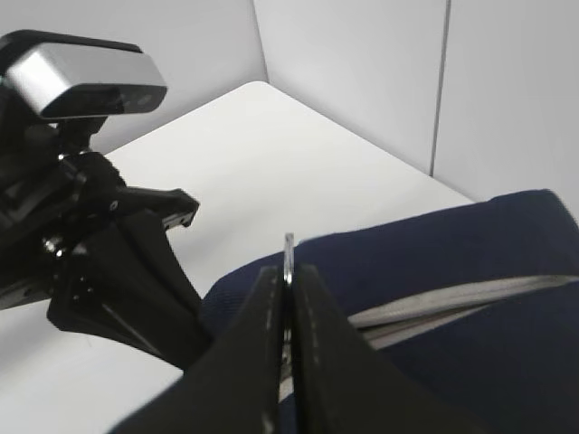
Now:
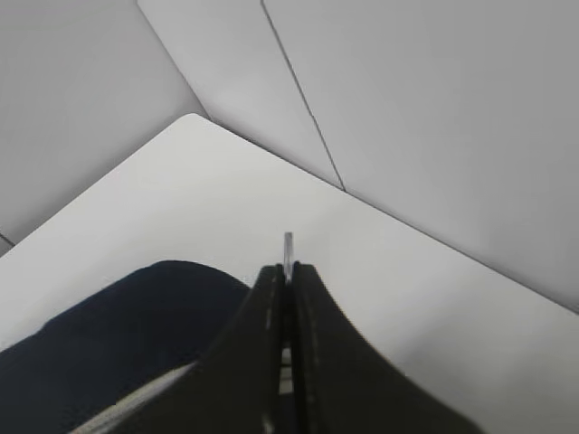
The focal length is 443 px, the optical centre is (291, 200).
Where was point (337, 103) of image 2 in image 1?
[476, 103]
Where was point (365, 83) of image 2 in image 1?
[521, 93]
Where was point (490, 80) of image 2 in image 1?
out of view
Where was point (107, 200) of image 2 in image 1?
[179, 142]
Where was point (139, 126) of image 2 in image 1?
[210, 80]
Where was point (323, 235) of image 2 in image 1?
[415, 208]
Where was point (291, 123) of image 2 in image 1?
[399, 110]
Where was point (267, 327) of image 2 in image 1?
on the gripper
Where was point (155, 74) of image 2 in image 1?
[238, 37]
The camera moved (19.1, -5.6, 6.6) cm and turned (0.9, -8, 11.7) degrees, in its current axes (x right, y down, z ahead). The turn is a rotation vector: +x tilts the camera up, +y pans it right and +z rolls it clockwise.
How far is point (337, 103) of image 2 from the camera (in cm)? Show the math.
Same point in image 1: (476, 103)
Lens distortion: small
Without the rotation = (476, 103) rotated by (-0.9, 8, -11.7) degrees = (527, 60)
Parallax in x = 527 − 337 = 190 px
Pixels from centre = 527 − 291 = 236 px
Depth = (focal length × move right − pixels from centre × move ahead) ÷ parallax = (443 × 19.1 − 236 × 6.6) ÷ 190 = (8461.3 − 1557.6) ÷ 190 = 6903.7 ÷ 190 = 36.3 cm
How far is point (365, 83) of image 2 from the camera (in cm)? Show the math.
Same point in image 1: (521, 93)
Lens distortion: small
Without the rotation = (521, 93) rotated by (-0.9, 8, -11.7) degrees = (575, 37)
Parallax in x = 575 − 365 = 210 px
Pixels from centre = 575 − 291 = 284 px
Depth = (focal length × move right − pixels from centre × move ahead) ÷ parallax = (443 × 19.1 − 284 × 6.6) ÷ 210 = (8461.3 − 1874.4) ÷ 210 = 6586.9 ÷ 210 = 31.4 cm
